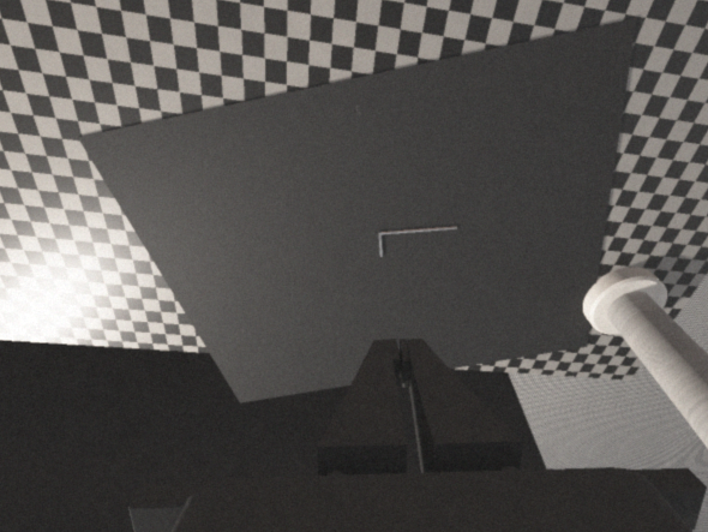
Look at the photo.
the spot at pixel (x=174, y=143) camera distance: 37.2 centimeters.
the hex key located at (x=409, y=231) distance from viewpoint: 41.5 centimeters.
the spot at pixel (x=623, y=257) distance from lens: 43.5 centimeters.
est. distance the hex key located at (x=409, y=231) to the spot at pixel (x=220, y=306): 24.1 centimeters.
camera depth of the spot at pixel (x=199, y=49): 33.1 centimeters.
